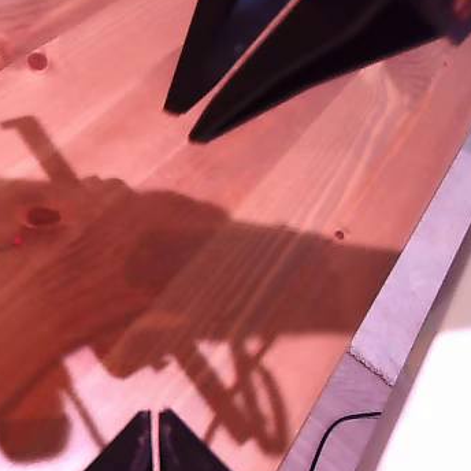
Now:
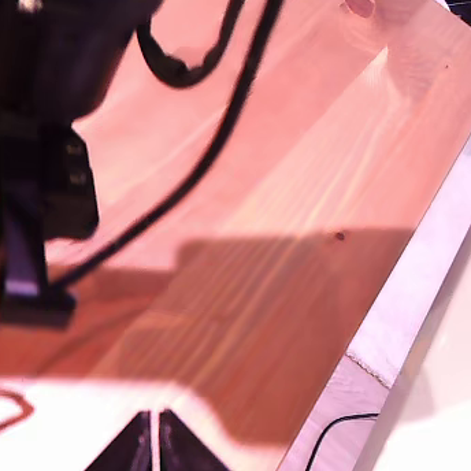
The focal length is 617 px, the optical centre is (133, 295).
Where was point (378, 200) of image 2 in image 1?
[378, 198]
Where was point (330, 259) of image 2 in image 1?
[331, 257]
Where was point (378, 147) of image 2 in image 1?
[377, 145]
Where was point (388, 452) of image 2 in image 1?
[390, 450]
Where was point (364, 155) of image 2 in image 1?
[364, 153]
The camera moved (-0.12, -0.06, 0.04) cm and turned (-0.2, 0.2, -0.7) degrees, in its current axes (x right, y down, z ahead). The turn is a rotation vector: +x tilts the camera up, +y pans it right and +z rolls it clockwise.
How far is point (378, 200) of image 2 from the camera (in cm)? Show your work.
In image 1: (378, 198)
Lens distortion: small
Without the rotation = (378, 198) rotated by (0.2, -0.2, 0.7) degrees = (377, 199)
Disparity in x = 377 - 378 = -1 px, too small to triangulate
Estimated depth ≈ 36.9 cm
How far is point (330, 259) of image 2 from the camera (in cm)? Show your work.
In image 1: (331, 257)
Lens distortion: small
Without the rotation = (331, 257) rotated by (0.2, -0.2, 0.7) degrees = (329, 257)
Disparity in y = 257 - 259 = -2 px, too small to triangulate
Estimated depth ≈ 33.1 cm
